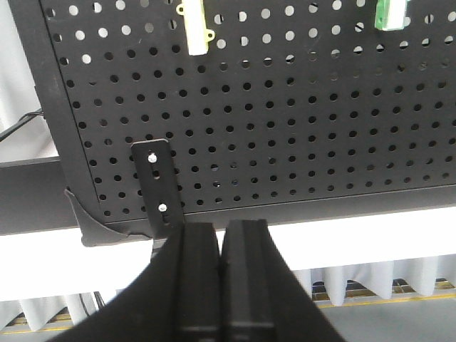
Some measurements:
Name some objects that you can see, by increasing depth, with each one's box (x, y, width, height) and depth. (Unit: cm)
- black metal bracket: [52, 220, 293, 122], 7.7 cm
- yellow and white tool: [177, 0, 38, 56], 23.0 cm
- black perforated metal panel: [41, 0, 415, 222], 26.8 cm
- black metal bracket: [132, 139, 52, 100], 28.1 cm
- black metal bracket: [65, 189, 87, 58], 31.0 cm

